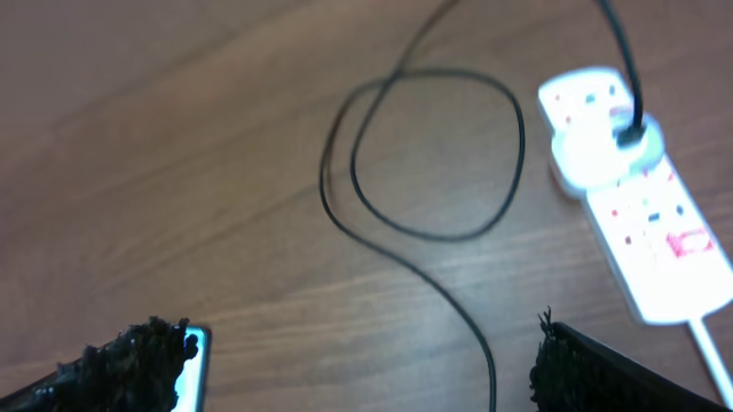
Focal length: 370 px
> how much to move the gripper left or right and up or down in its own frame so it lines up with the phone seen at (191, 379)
Left 18.3 cm, down 26.0 cm.
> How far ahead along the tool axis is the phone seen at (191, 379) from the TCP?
20.5 cm.
